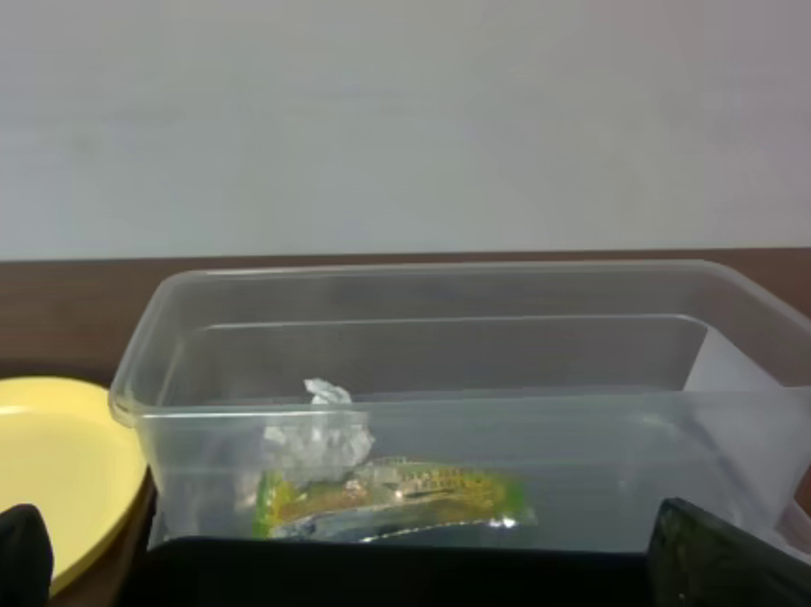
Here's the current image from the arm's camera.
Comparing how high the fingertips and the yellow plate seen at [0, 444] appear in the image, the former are lower.
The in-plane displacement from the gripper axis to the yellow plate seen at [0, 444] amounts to 205 mm to the left and 141 mm down.
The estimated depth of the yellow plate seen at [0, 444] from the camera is 367 mm.
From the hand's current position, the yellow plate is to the left.
